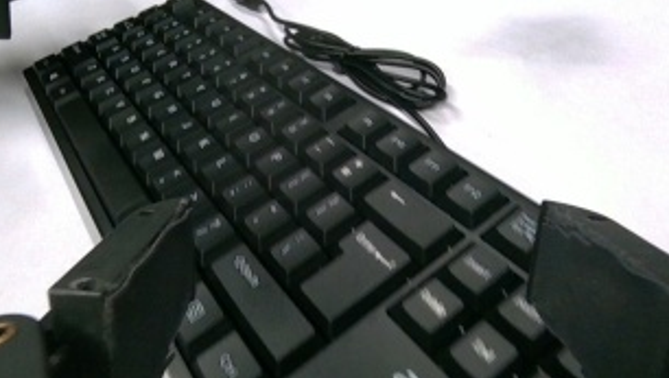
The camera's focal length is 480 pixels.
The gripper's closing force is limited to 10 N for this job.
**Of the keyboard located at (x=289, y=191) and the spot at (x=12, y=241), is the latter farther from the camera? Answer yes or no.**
Yes

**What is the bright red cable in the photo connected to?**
The cable is black, not red.

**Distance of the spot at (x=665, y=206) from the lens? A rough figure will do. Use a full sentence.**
Looking through the camera, the spot at (x=665, y=206) is about 176mm away.

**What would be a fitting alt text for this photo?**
A robot gripper's two dark fingers reach over a black computer keyboard on a white surface.

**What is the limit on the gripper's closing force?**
The closing force is limited to 10 N.

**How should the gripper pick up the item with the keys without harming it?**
Grip it gently by its outer edges, avoid pressing the keys, and don't pull on its cord.

